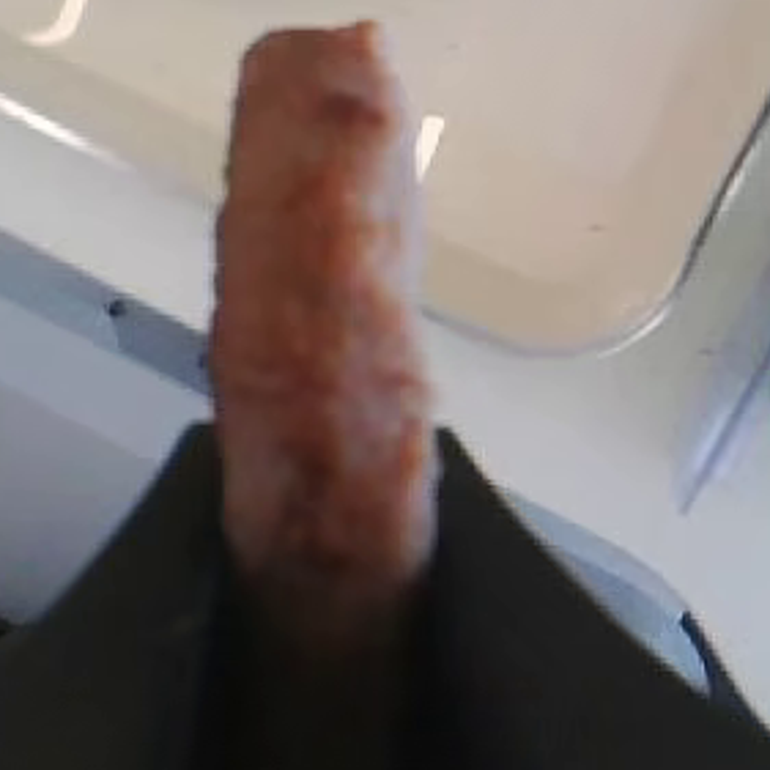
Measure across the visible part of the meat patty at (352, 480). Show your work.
Physical size ≈ 1.5 cm
Endpoints: (222, 480), (433, 481)
Apparent size = √((433 − 222)² + (481 − 480)²) = 211 px
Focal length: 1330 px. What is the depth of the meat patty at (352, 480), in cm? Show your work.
Distance from the camera = focal length × physical size / apparent size = 1330 × 1.5 / 211 = 9.5 cm
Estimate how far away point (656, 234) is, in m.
0.29
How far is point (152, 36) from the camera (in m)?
0.30
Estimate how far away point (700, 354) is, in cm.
29.2
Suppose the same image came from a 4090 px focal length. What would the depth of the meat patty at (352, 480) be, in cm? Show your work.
Distance from the camera = focal length × physical size / apparent size = 4090 × 1.5 / 211 = 29.1 cm
